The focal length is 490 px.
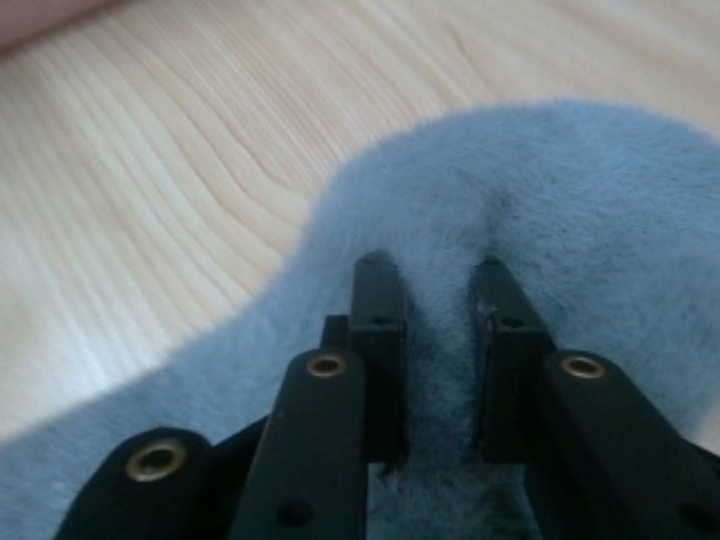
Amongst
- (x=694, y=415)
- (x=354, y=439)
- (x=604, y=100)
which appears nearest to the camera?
(x=354, y=439)

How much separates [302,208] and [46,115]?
0.116 m

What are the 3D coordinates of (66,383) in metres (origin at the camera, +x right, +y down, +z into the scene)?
(-0.082, 0.032, 0.138)

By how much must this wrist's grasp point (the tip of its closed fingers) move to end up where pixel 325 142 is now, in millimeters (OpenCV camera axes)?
(-25, -54, 62)

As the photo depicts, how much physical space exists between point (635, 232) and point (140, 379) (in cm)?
12.7

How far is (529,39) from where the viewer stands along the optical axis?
0.192m

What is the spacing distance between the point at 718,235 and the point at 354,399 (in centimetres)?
9.3

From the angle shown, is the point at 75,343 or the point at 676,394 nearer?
the point at 676,394

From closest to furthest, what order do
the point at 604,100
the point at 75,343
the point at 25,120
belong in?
1. the point at 75,343
2. the point at 604,100
3. the point at 25,120

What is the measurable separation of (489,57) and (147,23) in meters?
0.150

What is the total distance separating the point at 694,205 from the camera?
0.107m

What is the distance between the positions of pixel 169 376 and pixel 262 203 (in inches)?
2.61

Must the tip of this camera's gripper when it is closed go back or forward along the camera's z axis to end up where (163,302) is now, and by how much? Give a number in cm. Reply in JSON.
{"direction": "forward", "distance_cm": 3.6}

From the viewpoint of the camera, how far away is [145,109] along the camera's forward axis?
0.191 m

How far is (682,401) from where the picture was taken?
93 millimetres

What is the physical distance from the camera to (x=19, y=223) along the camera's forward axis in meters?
0.168

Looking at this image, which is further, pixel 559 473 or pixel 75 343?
pixel 75 343

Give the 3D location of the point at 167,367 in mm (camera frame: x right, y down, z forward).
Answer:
(-48, 25, 125)

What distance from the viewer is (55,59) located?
210 mm

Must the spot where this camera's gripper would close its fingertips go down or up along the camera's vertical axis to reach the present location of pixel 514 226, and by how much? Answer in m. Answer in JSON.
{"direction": "up", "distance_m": 0.019}

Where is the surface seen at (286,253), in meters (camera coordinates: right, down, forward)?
(-0.022, -0.005, 0.152)

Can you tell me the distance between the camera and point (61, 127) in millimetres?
190

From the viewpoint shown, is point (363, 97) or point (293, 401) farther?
point (363, 97)

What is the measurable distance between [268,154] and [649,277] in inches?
4.96

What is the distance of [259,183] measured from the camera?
16.8 centimetres

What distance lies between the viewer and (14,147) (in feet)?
0.611

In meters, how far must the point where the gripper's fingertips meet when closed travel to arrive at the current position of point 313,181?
0.072
